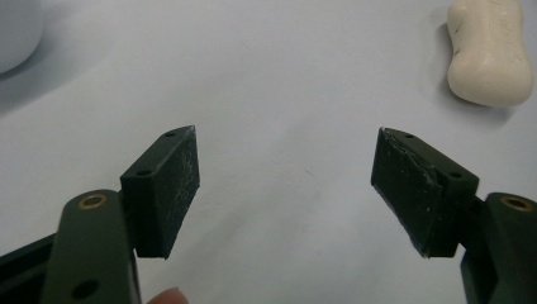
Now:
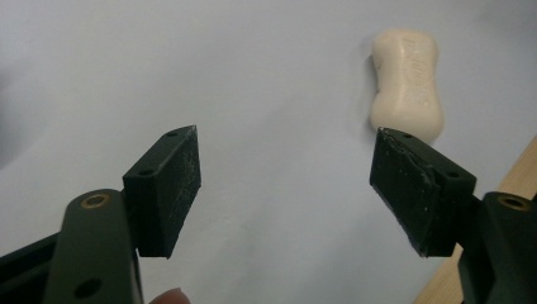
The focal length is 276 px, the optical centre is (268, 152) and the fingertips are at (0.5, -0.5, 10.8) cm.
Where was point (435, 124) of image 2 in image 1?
[526, 83]
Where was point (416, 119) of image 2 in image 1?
[505, 76]
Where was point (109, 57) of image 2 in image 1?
out of view
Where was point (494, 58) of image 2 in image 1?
out of view
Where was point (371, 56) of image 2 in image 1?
[445, 24]
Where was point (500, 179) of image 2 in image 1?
out of view
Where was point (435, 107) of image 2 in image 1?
[526, 65]
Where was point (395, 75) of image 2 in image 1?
[480, 34]
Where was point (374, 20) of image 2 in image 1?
out of view
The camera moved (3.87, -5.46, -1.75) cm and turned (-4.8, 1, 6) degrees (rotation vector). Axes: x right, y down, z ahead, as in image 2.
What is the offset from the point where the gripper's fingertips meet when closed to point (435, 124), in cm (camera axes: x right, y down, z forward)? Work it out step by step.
Same point in image 1: (526, 83)
Lens distortion: small
Without the rotation = (526, 83) rotated by (4.8, -1, -6) degrees = (514, 32)
Parallax in y = 32 - 124 = -92 px
Pixels from centre = 32 - 152 = -120 px
Depth = (focal length * move down - pixels from centre * move ahead) / parallax = (276 * (-5.46) - (-120) * (-1.75)) / (-92) = (-1506.96 - 210) / (-92) = -1716.96 / (-92) = 18.7 cm
Right of the camera = (x - centre x) * depth / focal length = (435 - 268) * 18.7 / 276 = 11.3 cm
Down from the camera = (y - centre y) * depth / focal length = (124 - 152) * 18.7 / 276 = -1.9 cm
From the fingertips = (right, down, depth) - fingertips = (11.3, -1.9, 18.7) - (0.5, -0.5, 10.8) = (10.8, -1.4, 7.9) cm
Between the fingers? no
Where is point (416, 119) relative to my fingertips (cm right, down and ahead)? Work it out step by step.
Same point in image 1: (505, 76)
Lens distortion: small
Without the rotation = (505, 76) rotated by (4.8, -1, -6) degrees = (493, 27)
Parallax in y = 27 - 119 = -92 px
Pixels from centre = 27 - 152 = -125 px
Depth = (focal length * move down - pixels from centre * move ahead) / parallax = (276 * (-5.46) - (-125) * (-1.75)) / (-92) = (-1506.96 - 218.75) / (-92) = -1725.71 / (-92) = 18.8 cm
Right of the camera = (x - centre x) * depth / focal length = (416 - 268) * 18.8 / 276 = 10.1 cm
Down from the camera = (y - centre y) * depth / focal length = (119 - 152) * 18.8 / 276 = -2.2 cm
From the fingertips = (right, down, depth) - fingertips = (10.1, -2.2, 18.8) - (0.5, -0.5, 10.8) = (9.6, -1.7, 8.0) cm
Between the fingers? no
